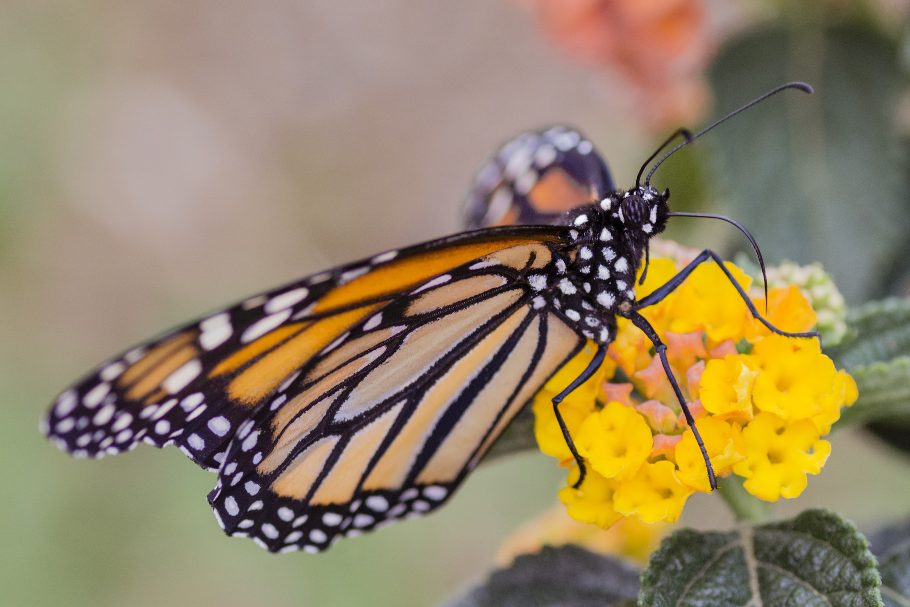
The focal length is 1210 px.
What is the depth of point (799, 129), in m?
0.138
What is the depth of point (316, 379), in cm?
11.3
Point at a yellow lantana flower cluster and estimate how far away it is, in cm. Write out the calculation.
Pixel: (720, 392)
Edge pixels: (545, 452), (818, 351)
Size in the image = √((818 − 545)² + (452 − 351)²) = 291 px
Actual size ≈ 2.3 cm
Distance from the camera = focal length × actual size / size in the image = 1210 × 2.3 / 291 = 9.6 cm
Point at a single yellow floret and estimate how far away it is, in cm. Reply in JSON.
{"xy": [780, 456], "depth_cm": 9.4}
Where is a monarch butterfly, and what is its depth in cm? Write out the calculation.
Pixel: (386, 356)
Edge pixels: (74, 454), (806, 88)
Size in the image = √((806 − 74)² + (454 − 88)²) = 818 px
Actual size ≈ 7.6 cm
Distance from the camera = focal length × actual size / size in the image = 1210 × 7.6 / 818 = 11.2 cm
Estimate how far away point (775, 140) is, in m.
0.137
